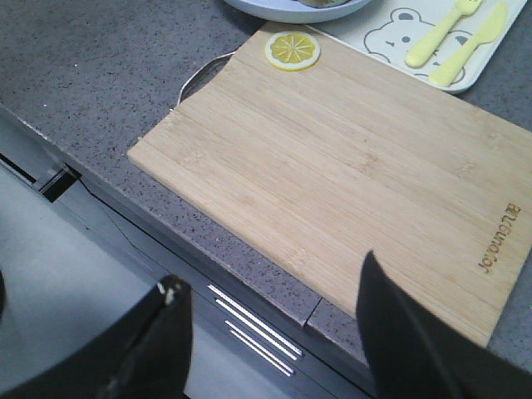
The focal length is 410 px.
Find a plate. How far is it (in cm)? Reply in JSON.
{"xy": [293, 14], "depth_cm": 42.9}
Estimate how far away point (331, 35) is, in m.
0.469
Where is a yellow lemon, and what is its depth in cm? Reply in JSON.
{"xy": [291, 50], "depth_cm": 43.4}
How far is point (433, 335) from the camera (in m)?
0.079
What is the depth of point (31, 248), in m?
1.241
